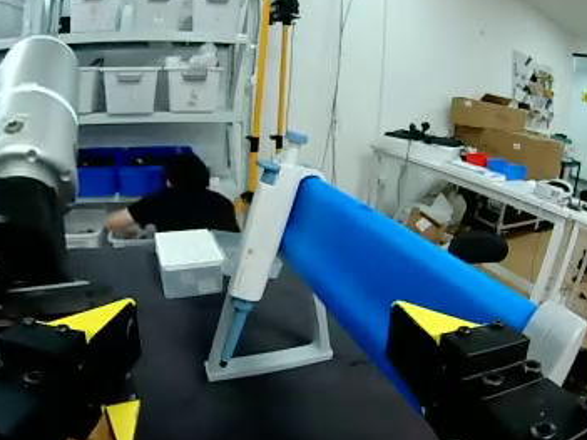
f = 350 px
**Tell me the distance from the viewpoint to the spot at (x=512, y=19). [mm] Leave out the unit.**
3071

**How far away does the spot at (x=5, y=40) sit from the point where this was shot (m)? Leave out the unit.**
1.150

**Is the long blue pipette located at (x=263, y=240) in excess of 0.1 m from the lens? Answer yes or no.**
Yes

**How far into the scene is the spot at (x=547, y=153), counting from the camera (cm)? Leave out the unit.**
260.7

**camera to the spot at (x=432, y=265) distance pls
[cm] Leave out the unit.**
15.5

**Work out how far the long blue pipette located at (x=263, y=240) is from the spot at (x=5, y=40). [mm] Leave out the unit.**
1874

